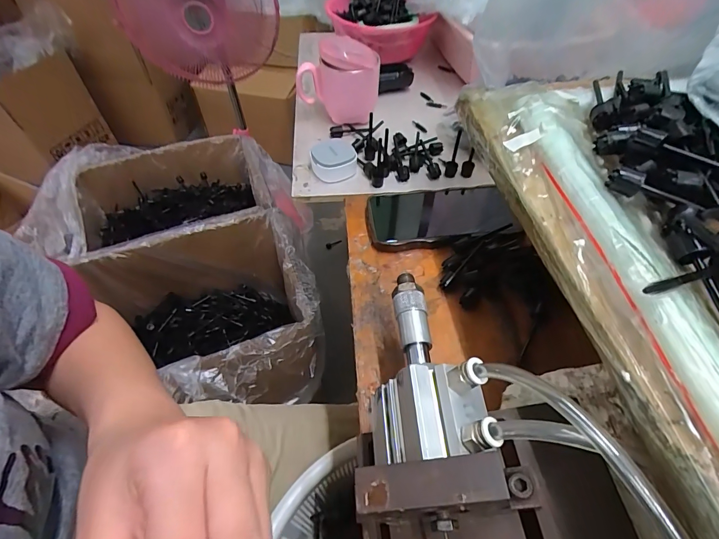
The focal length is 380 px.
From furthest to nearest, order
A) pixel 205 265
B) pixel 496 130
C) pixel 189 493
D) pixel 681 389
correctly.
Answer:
pixel 205 265, pixel 496 130, pixel 681 389, pixel 189 493

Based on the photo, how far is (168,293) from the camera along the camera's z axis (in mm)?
869

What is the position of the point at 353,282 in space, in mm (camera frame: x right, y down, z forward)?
(-6, 13, 372)

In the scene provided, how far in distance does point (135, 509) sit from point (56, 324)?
0.582 feet

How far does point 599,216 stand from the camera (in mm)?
209

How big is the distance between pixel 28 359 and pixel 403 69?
1.918 feet

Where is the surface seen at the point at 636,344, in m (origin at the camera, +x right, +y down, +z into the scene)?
(0.126, 0.034, 0.171)

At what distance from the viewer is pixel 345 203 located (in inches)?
17.86

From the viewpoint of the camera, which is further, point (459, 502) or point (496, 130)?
point (496, 130)

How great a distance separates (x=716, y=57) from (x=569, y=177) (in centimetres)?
9.8

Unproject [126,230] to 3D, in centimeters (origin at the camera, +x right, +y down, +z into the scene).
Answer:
(-60.5, -10.0, 97.9)

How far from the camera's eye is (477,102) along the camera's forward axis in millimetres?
314

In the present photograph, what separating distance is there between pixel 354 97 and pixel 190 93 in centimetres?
120.6

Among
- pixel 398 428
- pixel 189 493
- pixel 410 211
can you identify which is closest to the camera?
pixel 189 493

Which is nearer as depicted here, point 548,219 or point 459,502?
point 459,502

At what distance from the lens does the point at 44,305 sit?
0.256 m

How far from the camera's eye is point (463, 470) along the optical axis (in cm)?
17.4

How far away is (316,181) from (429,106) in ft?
0.786

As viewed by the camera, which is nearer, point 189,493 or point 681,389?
point 189,493

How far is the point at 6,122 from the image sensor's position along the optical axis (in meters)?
1.260

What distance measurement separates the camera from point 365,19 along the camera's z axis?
587mm

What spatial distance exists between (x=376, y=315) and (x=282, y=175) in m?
0.863

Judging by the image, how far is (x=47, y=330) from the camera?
0.254 metres
